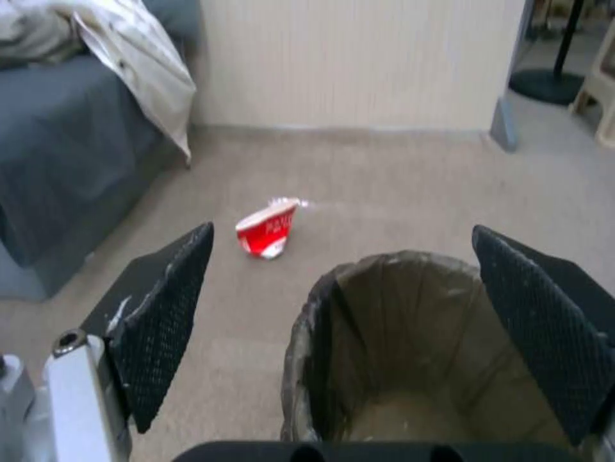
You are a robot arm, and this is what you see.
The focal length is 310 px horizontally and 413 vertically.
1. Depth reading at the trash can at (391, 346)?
14.8 inches.
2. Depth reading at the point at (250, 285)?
26.6 inches.
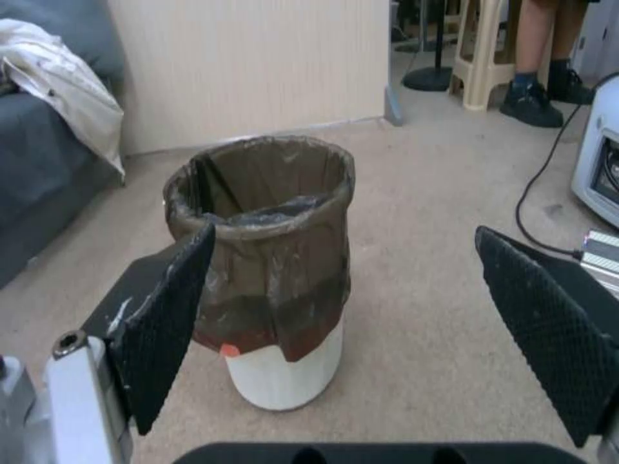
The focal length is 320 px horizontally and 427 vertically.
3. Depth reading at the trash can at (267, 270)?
12.8 inches.
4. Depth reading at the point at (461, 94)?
64.0 inches.
